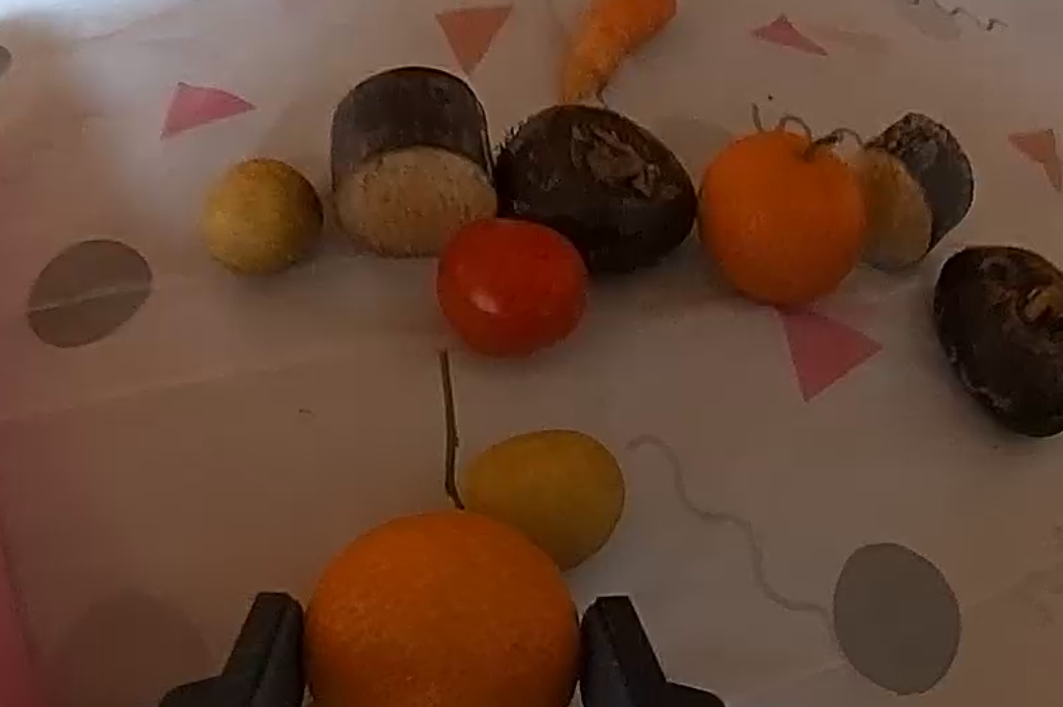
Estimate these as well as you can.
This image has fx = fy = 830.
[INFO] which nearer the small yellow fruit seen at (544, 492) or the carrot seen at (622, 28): small yellow fruit
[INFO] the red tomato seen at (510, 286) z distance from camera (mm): 153
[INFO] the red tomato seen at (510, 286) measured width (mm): 30
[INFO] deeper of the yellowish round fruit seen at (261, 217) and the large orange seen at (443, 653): yellowish round fruit
